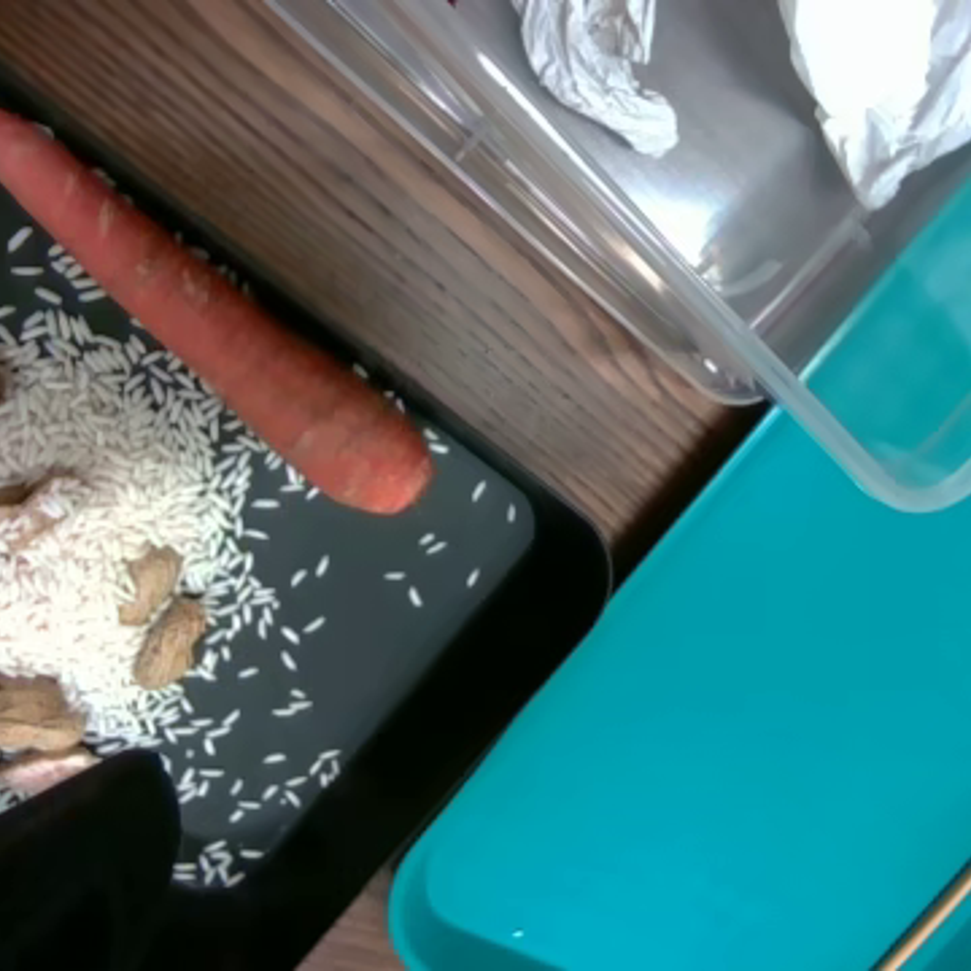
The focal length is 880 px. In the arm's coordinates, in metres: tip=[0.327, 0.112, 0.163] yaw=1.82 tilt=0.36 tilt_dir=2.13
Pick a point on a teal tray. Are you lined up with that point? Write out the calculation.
Teal tray: at (729, 805)
Going straight down, the gripper lands at: (402, 438)
Gap right in the picture ≈ 0.119 m
Gap up in the picture ≈ -0.168 m
Picture right, in the arm's axes = (cos(yaw), sin(yaw)) = (cos(1.82), sin(1.82)) = (-0.247, 0.969)
Picture up, in the arm's axes = (-sin(yaw), cos(yaw)) = (-0.969, -0.247)
Move = gap right × picture right + gap up × picture up = 0.119 × (-0.247, 0.969) + (-0.168) × (-0.969, -0.247) = (0.133, 0.157) m
Goal = tip + move = (0.327, 0.112) + (0.133, 0.157) = (0.460, 0.269) m
Distance to move = √(0.133² + 0.157²) = 0.206 m
Lined up (within 0.02 m)? 0.206 ≥ 0.02, so no
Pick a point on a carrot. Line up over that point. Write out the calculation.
Carrot: at (289, 389)
Going straight down, the gripper lands at: (402, 438)
Gap right in the picture ≈ -0.026 m
Gap up in the picture ≈ 0.013 m
Picture right, in the arm's axes = (cos(yaw), sin(yaw)) = (cos(1.82), sin(1.82)) = (-0.247, 0.969)
Picture up, in the arm's axes = (-sin(yaw), cos(yaw)) = (-0.969, -0.247)
Move = gap right × picture right + gap up × picture up = -0.026 × (-0.247, 0.969) + 0.013 × (-0.969, -0.247) = (-0.006, -0.028) m
Goal = tip + move = (0.327, 0.112) + (-0.006, -0.028) = (0.321, 0.084) m
Distance to move = √((-0.006)² + (-0.028)²) = 0.029 m
Lined up already (within 0.02 m)? 0.029 ≥ 0.02, so no
